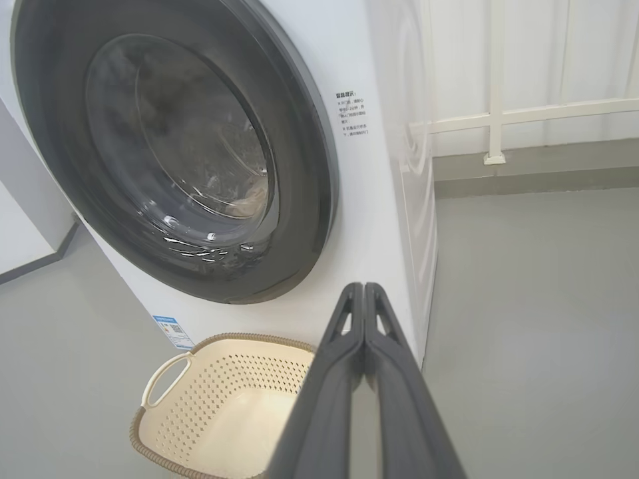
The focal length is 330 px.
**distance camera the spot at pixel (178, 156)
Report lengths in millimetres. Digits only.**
545

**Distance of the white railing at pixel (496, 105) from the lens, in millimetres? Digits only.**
1087

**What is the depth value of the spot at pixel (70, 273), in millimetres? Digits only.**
1441

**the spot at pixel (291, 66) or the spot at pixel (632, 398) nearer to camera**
spot at pixel (291, 66)

